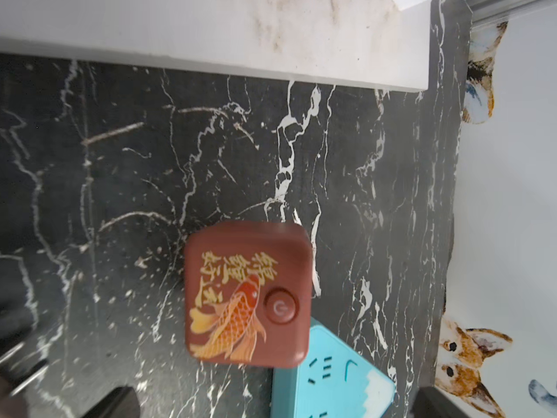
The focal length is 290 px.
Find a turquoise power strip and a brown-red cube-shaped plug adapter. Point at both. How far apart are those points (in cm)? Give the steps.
Turquoise power strip: at (331, 396), depth ≈ 21.0 cm
Brown-red cube-shaped plug adapter: at (247, 260), depth ≈ 11.6 cm
Difference in the image plane ≈ 11.1 cm
Depth difference = 21.0 − 11.6 = 9.4 cm
Total distance = √(difference in the image plane² + depth difference²) = √(11.1² + 9.4²) = 14.5 cm
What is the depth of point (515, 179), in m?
0.457
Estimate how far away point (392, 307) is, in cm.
35.2
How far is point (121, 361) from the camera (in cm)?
14.5
